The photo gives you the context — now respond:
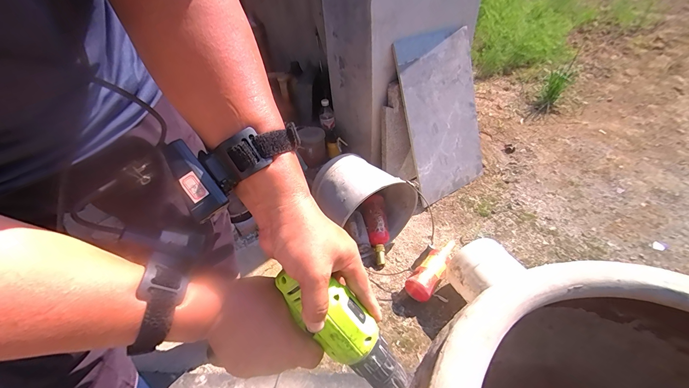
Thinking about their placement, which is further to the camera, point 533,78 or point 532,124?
point 533,78

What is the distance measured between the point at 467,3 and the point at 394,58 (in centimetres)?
36.3

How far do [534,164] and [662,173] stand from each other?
1.356ft

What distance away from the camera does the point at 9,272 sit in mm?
181

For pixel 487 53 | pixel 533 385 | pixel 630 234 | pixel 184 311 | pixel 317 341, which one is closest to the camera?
pixel 184 311

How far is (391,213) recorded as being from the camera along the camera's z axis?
1.064 m

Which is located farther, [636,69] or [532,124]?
[636,69]

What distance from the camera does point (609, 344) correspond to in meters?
0.521

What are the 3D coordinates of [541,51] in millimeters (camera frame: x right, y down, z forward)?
(1230, -885, 1846)

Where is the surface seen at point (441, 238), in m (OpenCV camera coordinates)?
(0.343, 0.159, 1.048)

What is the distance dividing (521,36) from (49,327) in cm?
255.2

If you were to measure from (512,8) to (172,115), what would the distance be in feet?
8.391

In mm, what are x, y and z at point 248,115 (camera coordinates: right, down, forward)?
(-82, -67, 253)

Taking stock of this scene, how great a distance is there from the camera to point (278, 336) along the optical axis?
289 mm

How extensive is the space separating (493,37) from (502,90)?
552 millimetres

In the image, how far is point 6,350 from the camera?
0.185 meters

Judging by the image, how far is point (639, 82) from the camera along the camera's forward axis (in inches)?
64.42

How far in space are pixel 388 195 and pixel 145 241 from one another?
841mm

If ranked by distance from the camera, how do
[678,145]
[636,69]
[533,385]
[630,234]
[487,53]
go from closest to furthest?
[533,385] → [630,234] → [678,145] → [636,69] → [487,53]

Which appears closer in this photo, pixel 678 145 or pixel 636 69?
pixel 678 145

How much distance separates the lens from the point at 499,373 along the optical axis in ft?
1.921

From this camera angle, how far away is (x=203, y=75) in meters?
0.241

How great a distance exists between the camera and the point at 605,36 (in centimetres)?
204.4
